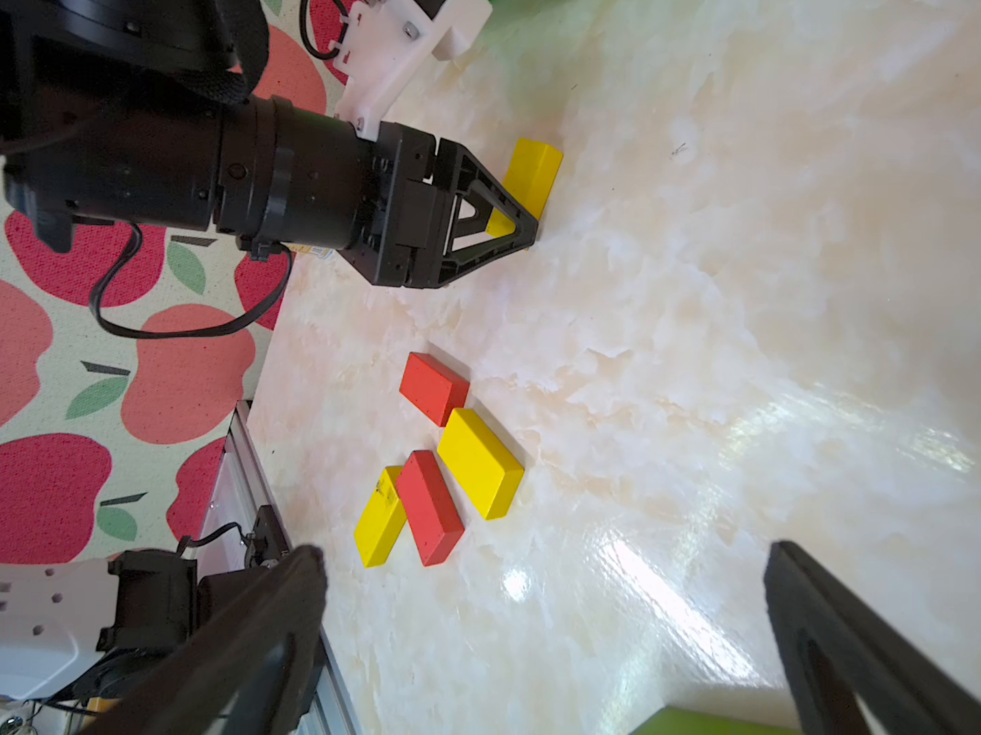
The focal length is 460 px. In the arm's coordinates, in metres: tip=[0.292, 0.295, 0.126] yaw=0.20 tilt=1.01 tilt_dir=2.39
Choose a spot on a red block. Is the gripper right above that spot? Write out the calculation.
Red block: pixel (423, 490)
Where the gripper would land: (744, 526)
Gap right in the picture ≈ -0.197 m
Gap up in the picture ≈ 0.004 m
Picture right, in the arm's axes = (cos(yaw), sin(yaw)) = (cos(0.20), sin(0.20)) = (0.980, 0.199)
Picture up, in the arm's axes = (-sin(yaw), cos(yaw)) = (-0.199, 0.980)
Move = gap right * picture right + gap up * picture up = -0.197 * (0.980, 0.199) + 0.004 * (-0.199, 0.980) = (-0.194, -0.035) m
Goal = tip + move = (0.292, 0.295) + (-0.194, -0.035) = (0.098, 0.260) m
Length of the move = sqrt((-0.194)^2 + (-0.035)^2) = 0.197 m
Lined up (within 0.02 m)? 0.197 >= 0.02, so no
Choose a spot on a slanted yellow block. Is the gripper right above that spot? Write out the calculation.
Slanted yellow block: pixel (382, 519)
Where the gripper would land: (744, 526)
Gap right in the picture ≈ -0.250 m
Gap up in the picture ≈ -0.016 m
Picture right, in the arm's axes = (cos(yaw), sin(yaw)) = (cos(0.20), sin(0.20)) = (0.980, 0.199)
Picture up, in the arm's axes = (-sin(yaw), cos(yaw)) = (-0.199, 0.980)
Move = gap right * picture right + gap up * picture up = -0.250 * (0.980, 0.199) + (-0.016) * (-0.199, 0.980) = (-0.242, -0.065) m
Goal = tip + move = (0.292, 0.295) + (-0.242, -0.065) = (0.050, 0.230) m
Length of the move = sqrt((-0.242)^2 + (-0.065)^2) = 0.251 m
Lined up (within 0.02 m)? 0.251 >= 0.02, so no
